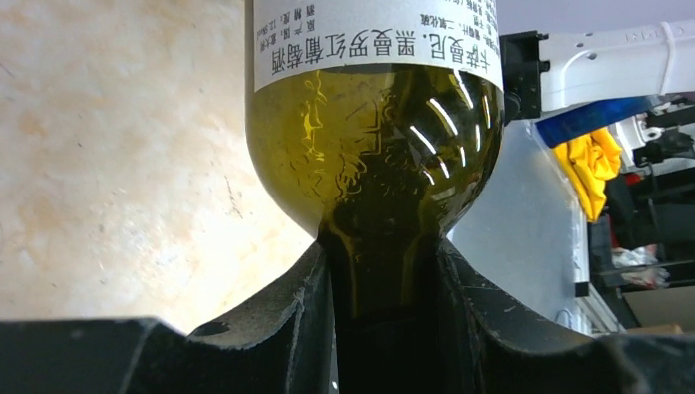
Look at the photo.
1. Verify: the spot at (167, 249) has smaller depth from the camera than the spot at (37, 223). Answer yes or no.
no
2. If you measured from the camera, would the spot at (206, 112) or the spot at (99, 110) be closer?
the spot at (99, 110)
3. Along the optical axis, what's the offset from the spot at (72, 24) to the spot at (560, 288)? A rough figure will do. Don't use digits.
forty-five centimetres
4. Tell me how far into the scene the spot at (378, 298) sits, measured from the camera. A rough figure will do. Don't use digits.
eleven centimetres
